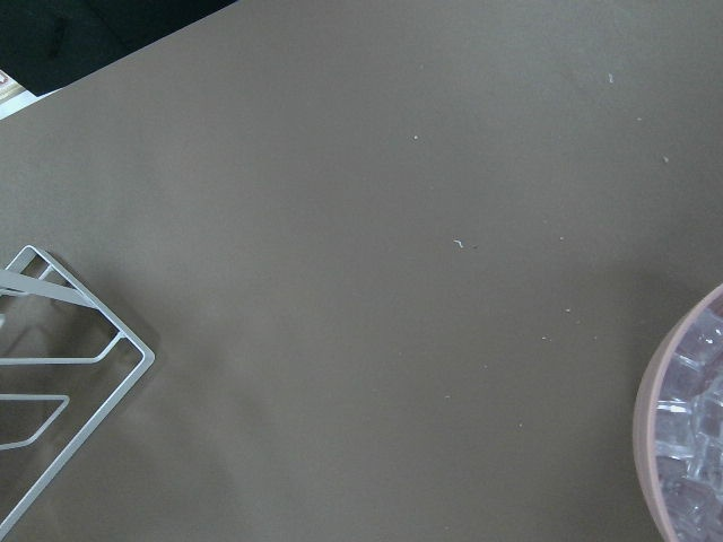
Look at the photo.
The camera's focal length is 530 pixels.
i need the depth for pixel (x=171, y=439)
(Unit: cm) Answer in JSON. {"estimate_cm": 36.4}
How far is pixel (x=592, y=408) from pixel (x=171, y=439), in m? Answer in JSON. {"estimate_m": 0.284}
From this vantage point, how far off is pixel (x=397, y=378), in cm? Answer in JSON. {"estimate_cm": 35.6}
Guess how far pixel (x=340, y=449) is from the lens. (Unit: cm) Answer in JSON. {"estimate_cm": 35.1}
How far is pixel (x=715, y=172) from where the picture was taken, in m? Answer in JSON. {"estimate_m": 0.362}
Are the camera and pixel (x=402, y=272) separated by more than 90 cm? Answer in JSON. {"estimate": false}
